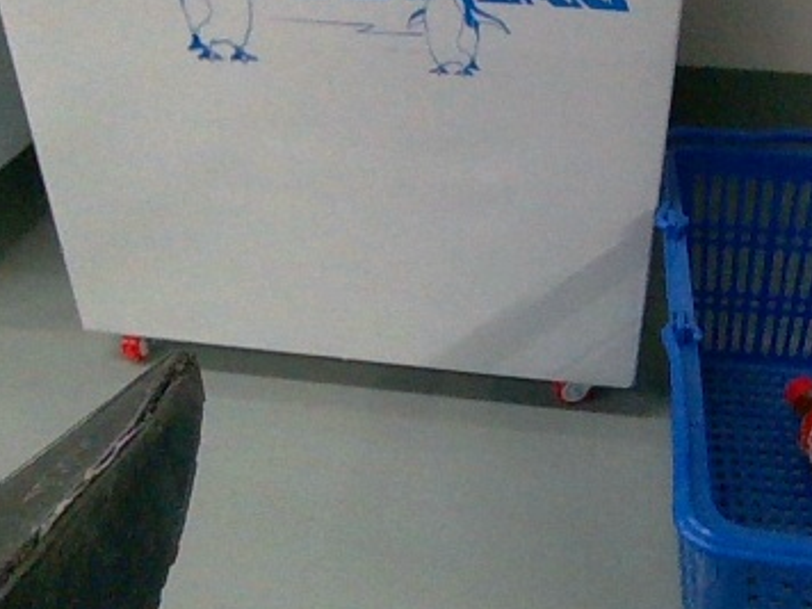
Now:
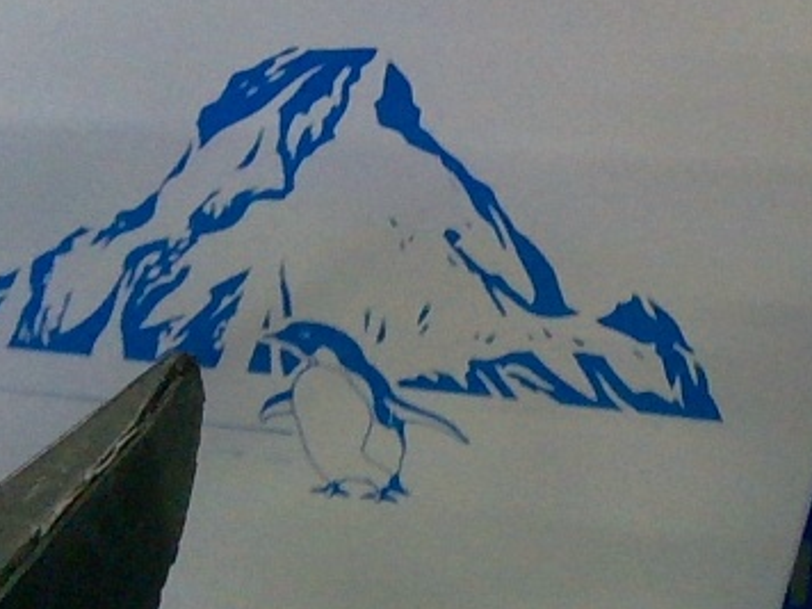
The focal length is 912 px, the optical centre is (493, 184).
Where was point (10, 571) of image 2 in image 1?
on the gripper
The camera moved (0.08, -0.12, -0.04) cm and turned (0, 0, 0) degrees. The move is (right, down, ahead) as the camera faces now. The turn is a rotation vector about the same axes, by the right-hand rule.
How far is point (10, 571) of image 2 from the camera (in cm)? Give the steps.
In image 1: it moves with the camera, so can't triangulate
Depth ≈ 6.8 cm
